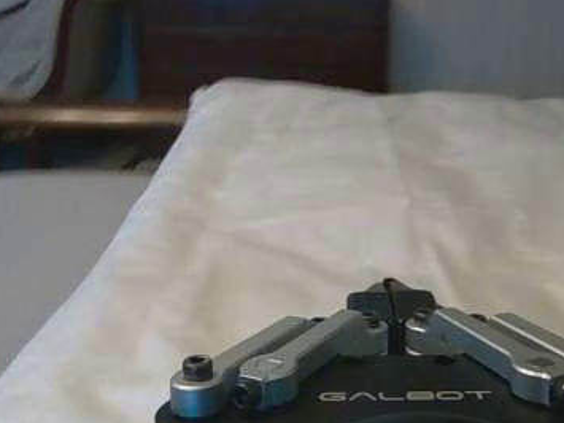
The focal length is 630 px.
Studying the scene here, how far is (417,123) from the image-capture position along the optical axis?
1.024 meters

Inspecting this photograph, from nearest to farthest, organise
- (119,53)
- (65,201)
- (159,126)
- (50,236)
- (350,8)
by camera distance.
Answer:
(50,236) → (65,201) → (159,126) → (350,8) → (119,53)

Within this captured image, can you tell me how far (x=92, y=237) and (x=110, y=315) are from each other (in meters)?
0.608

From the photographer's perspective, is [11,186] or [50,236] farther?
[11,186]

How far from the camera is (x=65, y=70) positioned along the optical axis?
8.570 ft

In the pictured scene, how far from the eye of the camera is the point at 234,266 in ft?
1.765

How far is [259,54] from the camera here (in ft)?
9.086

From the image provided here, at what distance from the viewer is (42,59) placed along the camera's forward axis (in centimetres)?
263.7

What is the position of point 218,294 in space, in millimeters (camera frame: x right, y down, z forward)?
(-46, 62, 487)

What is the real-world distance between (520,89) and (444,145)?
2650 mm

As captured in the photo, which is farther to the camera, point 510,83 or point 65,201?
point 510,83

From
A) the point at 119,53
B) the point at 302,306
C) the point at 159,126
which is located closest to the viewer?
the point at 302,306

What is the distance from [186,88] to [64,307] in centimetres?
244.6

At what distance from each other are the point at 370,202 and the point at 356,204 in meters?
0.015

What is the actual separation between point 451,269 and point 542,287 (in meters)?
0.072

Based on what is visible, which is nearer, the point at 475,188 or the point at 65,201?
the point at 475,188

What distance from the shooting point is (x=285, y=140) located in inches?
36.03

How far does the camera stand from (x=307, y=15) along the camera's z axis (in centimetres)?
270.3

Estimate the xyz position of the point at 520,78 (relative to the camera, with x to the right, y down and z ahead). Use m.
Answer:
(1.289, -0.717, 3.235)

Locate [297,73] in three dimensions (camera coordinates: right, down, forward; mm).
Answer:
(74, -622, 2803)

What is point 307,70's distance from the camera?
2785 mm

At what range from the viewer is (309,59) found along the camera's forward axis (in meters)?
2.767

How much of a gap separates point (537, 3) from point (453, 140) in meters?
2.638
